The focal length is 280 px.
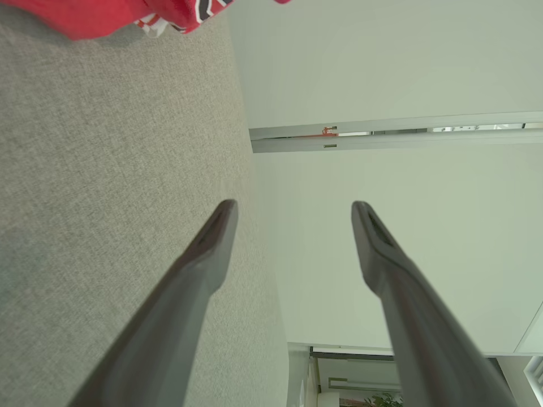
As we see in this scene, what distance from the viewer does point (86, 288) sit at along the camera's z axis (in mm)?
144

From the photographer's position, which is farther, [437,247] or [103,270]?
[437,247]

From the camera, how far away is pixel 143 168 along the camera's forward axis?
178 millimetres

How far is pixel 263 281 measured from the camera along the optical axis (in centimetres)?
43.2

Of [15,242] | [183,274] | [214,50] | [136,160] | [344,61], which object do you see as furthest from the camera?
[344,61]

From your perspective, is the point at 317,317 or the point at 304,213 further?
the point at 317,317

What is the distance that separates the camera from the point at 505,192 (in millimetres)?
704

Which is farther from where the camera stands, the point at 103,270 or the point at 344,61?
the point at 344,61

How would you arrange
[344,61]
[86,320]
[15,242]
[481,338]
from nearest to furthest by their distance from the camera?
[15,242]
[86,320]
[344,61]
[481,338]

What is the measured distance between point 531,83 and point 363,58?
384 mm

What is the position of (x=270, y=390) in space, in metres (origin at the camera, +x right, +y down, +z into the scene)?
(-0.002, 0.307, 0.454)

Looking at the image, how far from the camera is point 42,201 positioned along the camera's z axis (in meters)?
0.123

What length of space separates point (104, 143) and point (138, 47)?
0.069m

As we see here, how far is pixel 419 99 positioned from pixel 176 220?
2.122 ft

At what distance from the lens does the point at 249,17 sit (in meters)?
0.602

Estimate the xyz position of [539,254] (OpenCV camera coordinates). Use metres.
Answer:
(0.818, 0.158, 0.780)

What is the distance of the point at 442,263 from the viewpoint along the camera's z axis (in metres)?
0.865

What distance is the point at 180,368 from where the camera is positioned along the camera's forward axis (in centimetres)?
6.6

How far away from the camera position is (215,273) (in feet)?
0.281

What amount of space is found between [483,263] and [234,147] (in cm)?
92.3

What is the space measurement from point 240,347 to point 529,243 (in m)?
0.919

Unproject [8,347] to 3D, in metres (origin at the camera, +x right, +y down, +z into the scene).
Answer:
(-0.108, 0.059, 0.113)
